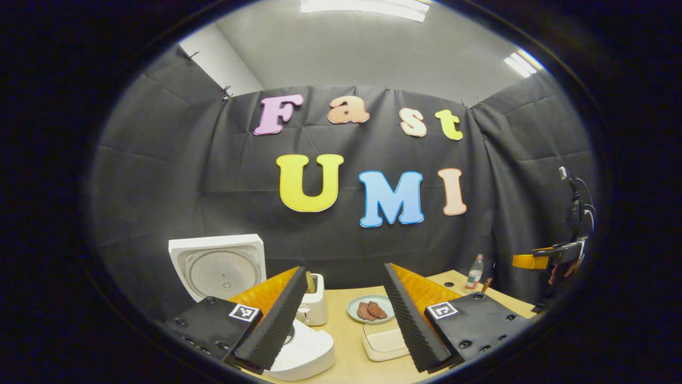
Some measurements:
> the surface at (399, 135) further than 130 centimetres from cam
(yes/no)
no
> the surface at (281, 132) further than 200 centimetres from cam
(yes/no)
no
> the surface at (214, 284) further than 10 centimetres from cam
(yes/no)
yes
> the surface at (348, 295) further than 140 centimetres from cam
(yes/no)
no
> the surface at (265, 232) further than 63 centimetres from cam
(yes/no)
yes
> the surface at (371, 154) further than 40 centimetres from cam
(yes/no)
yes
